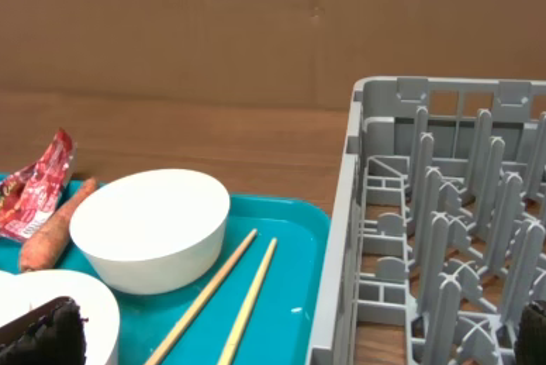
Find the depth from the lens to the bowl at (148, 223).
15.2 in
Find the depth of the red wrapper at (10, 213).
16.2 in
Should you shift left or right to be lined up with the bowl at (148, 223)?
left
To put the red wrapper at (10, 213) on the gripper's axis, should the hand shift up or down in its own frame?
down
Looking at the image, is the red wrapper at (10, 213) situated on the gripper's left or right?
left
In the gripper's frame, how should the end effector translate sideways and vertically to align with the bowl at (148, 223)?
5.1 in left, then 5.6 in down
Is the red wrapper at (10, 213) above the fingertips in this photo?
yes
